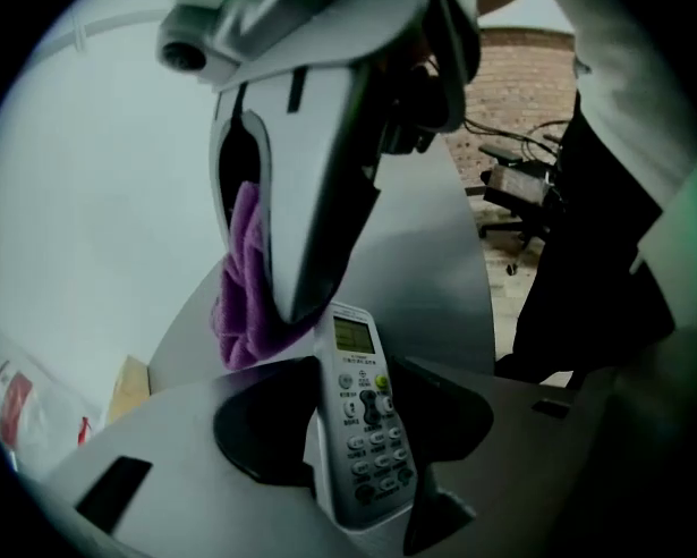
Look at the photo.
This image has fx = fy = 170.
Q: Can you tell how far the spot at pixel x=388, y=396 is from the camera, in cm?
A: The spot at pixel x=388, y=396 sits about 6.8 cm away.
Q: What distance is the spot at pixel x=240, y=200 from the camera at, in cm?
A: That's 7.0 cm.
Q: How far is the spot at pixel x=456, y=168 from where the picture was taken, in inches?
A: Around 10.7 in.
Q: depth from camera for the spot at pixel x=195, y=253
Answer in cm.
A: It's 51.6 cm away.
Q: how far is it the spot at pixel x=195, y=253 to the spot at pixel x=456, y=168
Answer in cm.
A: ~84.0 cm
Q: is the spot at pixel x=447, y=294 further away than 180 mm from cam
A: Nope
